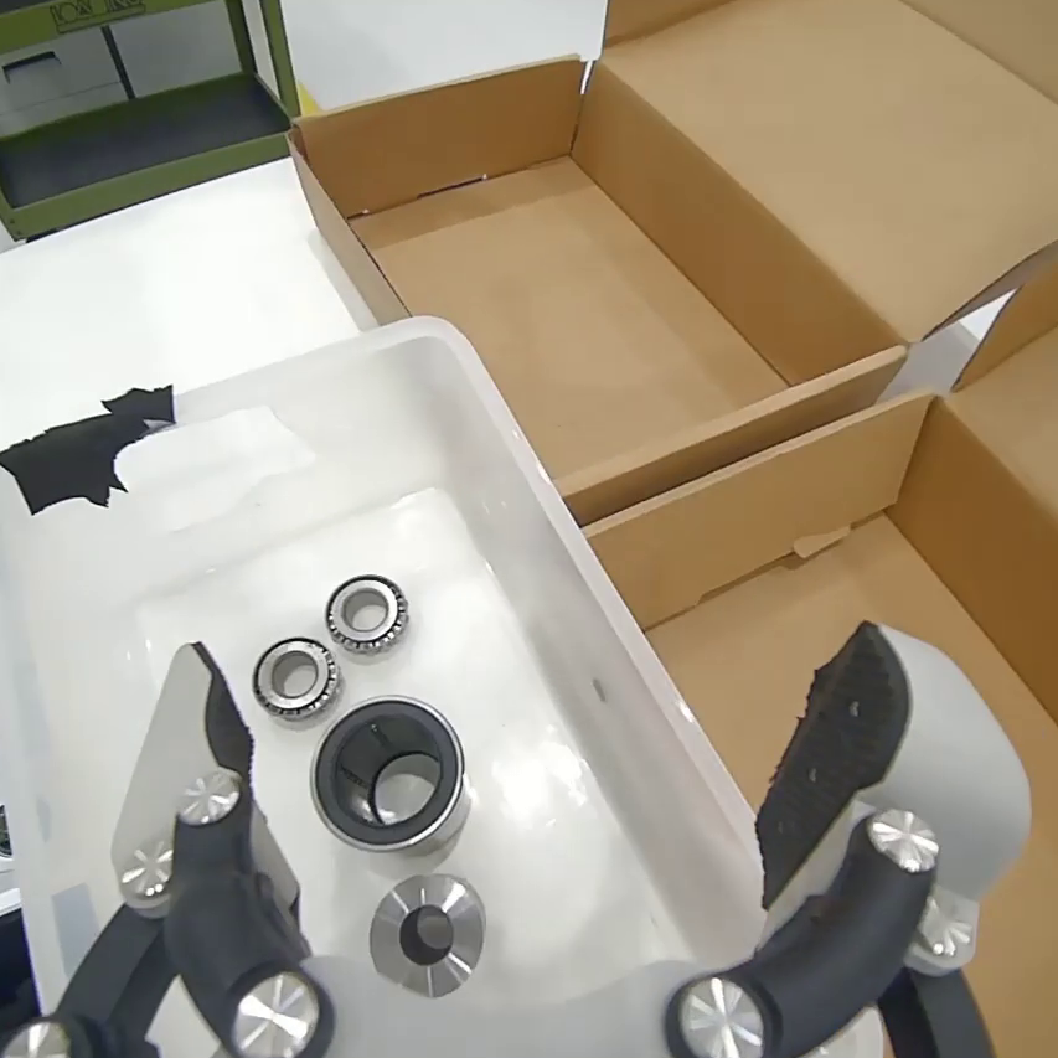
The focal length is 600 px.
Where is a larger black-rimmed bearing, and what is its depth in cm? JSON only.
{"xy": [388, 769], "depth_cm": 22.6}
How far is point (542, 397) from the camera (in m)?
0.342
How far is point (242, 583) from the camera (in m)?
0.296
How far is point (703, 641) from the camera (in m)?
0.287
